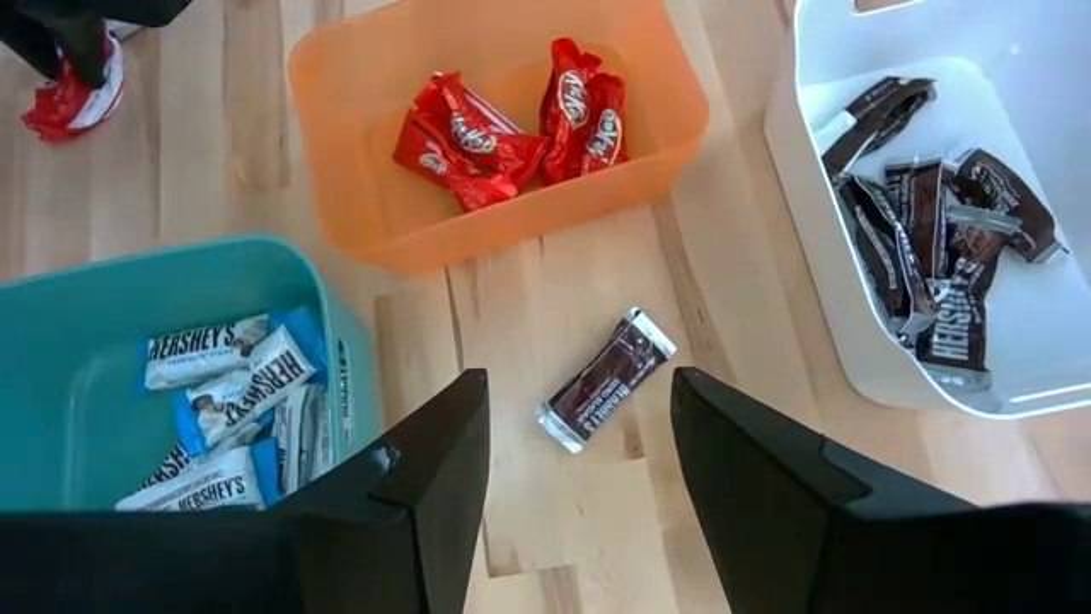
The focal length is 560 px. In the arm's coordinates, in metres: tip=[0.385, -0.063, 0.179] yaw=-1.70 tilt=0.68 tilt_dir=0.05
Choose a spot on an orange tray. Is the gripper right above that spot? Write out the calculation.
Orange tray: at (365, 60)
Going straight down, the gripper lands at: (617, 445)
Error right in the picture ≈ -0.126 m
Error up in the picture ≈ 0.200 m
Picture right, in the arm's axes = (cos(yaw), sin(yaw)) = (cos(-1.70), sin(-1.70)) = (-0.129, -0.992)
Picture up, in the arm's axes = (-sin(yaw), cos(yaw)) = (0.992, -0.129)
Move = error right × picture right + error up × picture up = -0.126 × (-0.129, -0.992) + 0.200 × (0.992, -0.129) = (0.215, 0.099) m
Goal = tip + move = (0.385, -0.063) + (0.215, 0.099) = (0.600, 0.036) m
Distance to move = √(0.215² + 0.099²) = 0.237 m
Lined up (within 0.02 m)? 0.237 ≥ 0.02, so no
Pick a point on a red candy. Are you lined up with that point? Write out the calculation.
Red candy: at (566, 110)
Going straight down, the gripper lands at: (617, 445)
Error right in the picture ≈ -0.018 m
Error up in the picture ≈ 0.172 m
Picture right, in the arm's axes = (cos(yaw), sin(yaw)) = (cos(-1.70), sin(-1.70)) = (-0.129, -0.992)
Picture up, in the arm's axes = (-sin(yaw), cos(yaw)) = (0.992, -0.129)
Move = error right × picture right + error up × picture up = -0.018 × (-0.129, -0.992) + 0.172 × (0.992, -0.129) = (0.173, -0.004) m
Goal = tip + move = (0.385, -0.063) + (0.173, -0.004) = (0.558, -0.067) m
Distance to move = √(0.173² + (-0.004)²) = 0.173 m
Lined up (within 0.02 m)? 0.173 ≥ 0.02, so no
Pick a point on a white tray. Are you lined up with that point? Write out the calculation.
White tray: at (1001, 52)
Going straight down, the gripper lands at: (617, 445)
Error right in the picture ≈ 0.207 m
Error up in the picture ≈ 0.194 m
Picture right, in the arm's axes = (cos(yaw), sin(yaw)) = (cos(-1.70), sin(-1.70)) = (-0.129, -0.992)
Picture up, in the arm's axes = (-sin(yaw), cos(yaw)) = (0.992, -0.129)
Move = error right × picture right + error up × picture up = 0.207 × (-0.129, -0.992) + 0.194 × (0.992, -0.129) = (0.166, -0.230) m
Goal = tip + move = (0.385, -0.063) + (0.166, -0.230) = (0.551, -0.293) m
Distance to move = √(0.166² + (-0.230)²) = 0.284 m
Lined up (within 0.02 m)? 0.284 ≥ 0.02, so no
